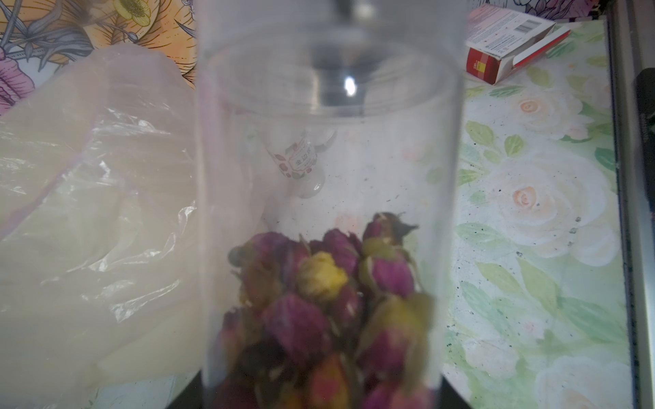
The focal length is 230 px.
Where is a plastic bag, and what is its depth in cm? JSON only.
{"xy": [101, 307], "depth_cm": 12.0}
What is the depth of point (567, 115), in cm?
32.0
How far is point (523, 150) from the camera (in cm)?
31.6
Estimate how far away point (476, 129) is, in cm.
35.5
